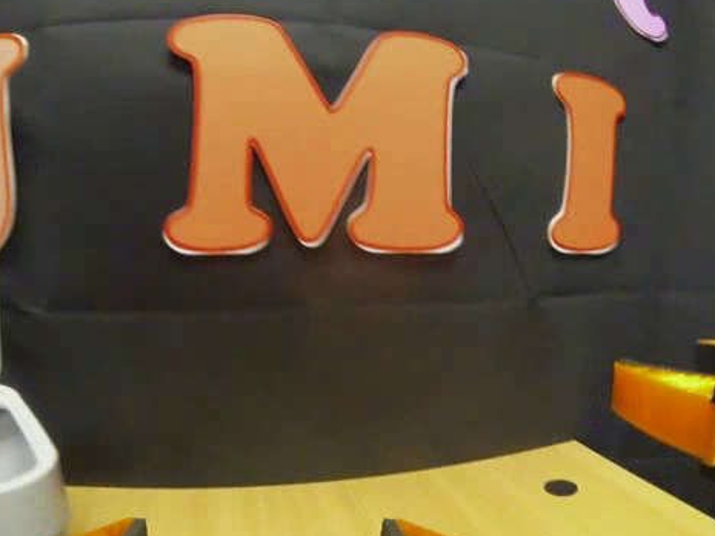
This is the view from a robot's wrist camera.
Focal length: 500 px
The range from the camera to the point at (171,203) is 549 mm.
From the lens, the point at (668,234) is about 722 mm away.
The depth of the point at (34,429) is 291 mm.
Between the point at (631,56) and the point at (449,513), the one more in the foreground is the point at (449,513).
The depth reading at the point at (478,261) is 646 mm.
